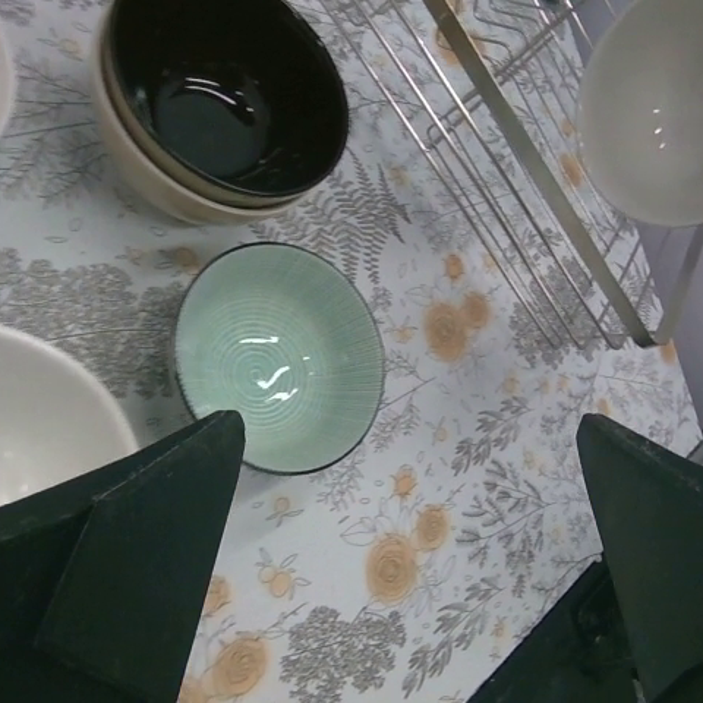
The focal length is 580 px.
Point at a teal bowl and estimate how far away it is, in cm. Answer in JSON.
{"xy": [277, 340], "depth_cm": 30.5}
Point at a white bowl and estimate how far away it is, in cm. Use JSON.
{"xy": [692, 81], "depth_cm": 29.6}
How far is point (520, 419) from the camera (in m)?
0.469
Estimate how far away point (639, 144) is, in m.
0.318
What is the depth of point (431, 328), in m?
0.421
